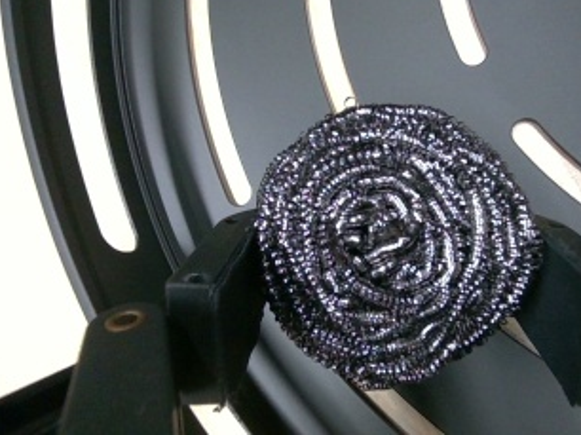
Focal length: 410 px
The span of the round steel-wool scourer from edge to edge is 4.7 cm.
